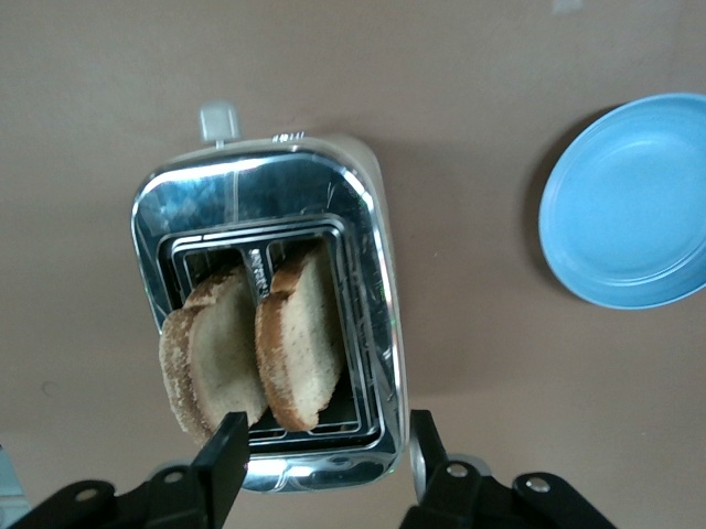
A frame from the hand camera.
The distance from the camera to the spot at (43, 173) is 42.4 centimetres.
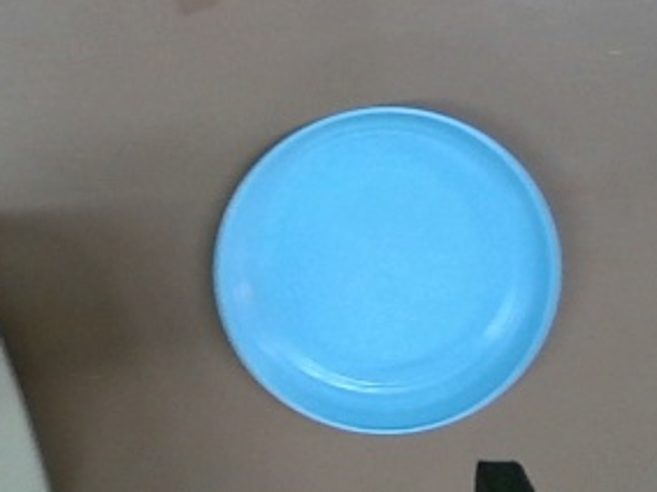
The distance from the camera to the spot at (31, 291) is 55.6 centimetres.
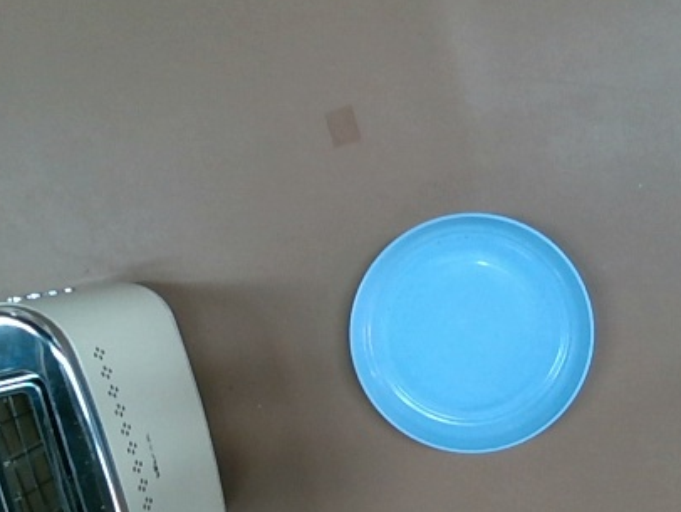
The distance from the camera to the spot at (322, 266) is 55.8 centimetres.
